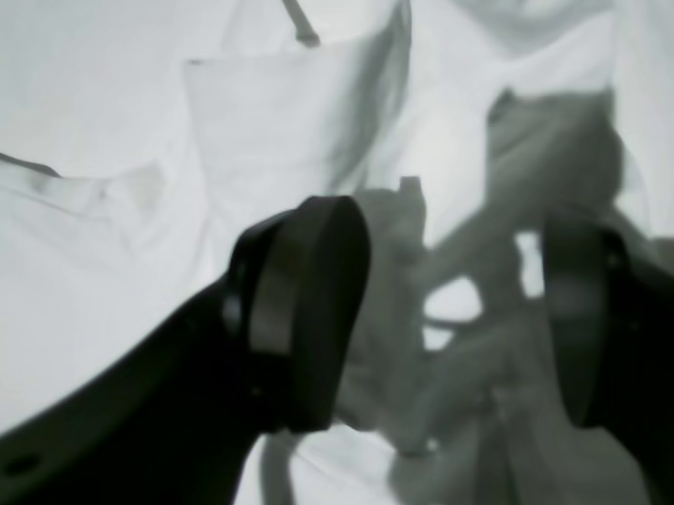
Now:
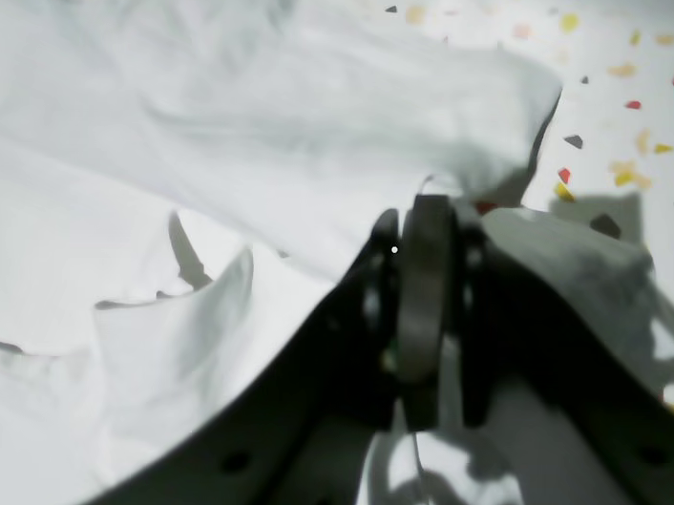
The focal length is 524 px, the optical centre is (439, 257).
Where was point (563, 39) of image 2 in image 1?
out of view
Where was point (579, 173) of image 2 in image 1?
out of view
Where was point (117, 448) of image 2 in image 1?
hidden
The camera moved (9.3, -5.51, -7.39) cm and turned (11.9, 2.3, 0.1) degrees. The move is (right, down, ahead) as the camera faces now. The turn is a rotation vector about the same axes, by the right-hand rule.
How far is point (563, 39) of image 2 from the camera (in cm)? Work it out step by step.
Same point in image 1: out of view, so can't triangulate
Depth ~ 27.8 cm
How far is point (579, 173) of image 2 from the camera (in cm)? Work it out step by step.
Same point in image 1: out of view, so can't triangulate
Depth ~ 26.3 cm
